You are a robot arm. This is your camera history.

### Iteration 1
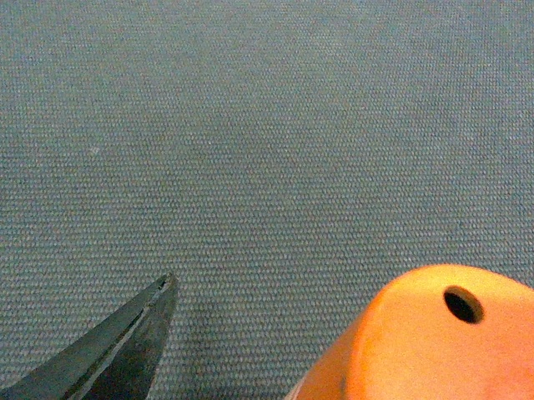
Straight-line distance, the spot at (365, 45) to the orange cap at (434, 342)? 15.0 cm
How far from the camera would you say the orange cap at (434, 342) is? 5.2 cm
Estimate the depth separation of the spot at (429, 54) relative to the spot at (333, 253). 4.4 cm
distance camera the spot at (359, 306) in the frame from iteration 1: 10.9 cm

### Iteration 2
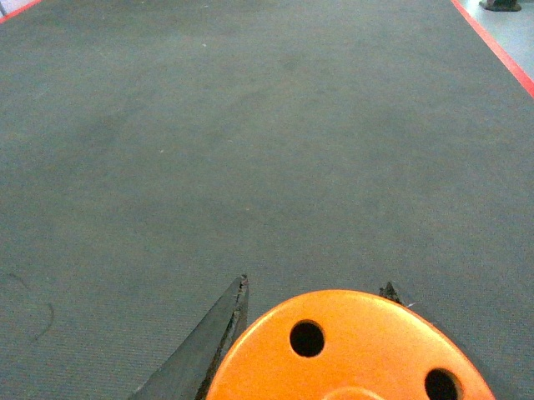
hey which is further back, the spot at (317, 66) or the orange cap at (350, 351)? the spot at (317, 66)
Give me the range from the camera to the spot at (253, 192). 42.4 cm

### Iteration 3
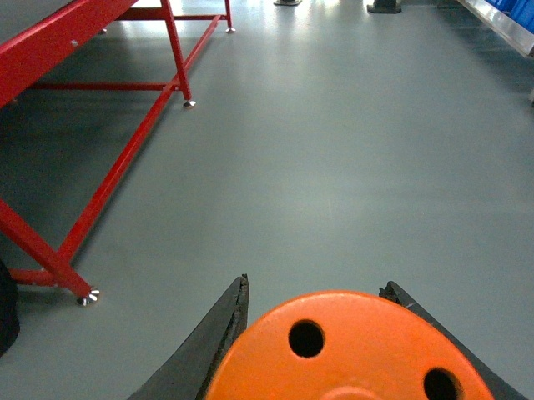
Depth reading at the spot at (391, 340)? 6.2 cm
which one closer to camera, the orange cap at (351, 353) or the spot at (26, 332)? the orange cap at (351, 353)
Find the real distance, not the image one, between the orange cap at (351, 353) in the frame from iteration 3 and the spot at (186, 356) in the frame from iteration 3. 3.4 cm
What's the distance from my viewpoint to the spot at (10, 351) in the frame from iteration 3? 107.1 cm
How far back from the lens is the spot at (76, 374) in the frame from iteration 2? 27.7 cm
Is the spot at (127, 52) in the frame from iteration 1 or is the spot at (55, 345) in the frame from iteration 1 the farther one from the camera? the spot at (127, 52) in the frame from iteration 1
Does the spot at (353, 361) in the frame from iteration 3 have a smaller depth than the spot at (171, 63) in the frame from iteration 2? yes
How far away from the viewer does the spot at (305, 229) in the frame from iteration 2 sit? 38.0 cm
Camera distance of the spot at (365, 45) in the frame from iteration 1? 16.1 cm
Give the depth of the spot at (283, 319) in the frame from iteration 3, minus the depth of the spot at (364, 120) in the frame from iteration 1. -7.6 cm
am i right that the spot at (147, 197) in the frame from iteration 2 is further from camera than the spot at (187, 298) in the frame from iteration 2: yes
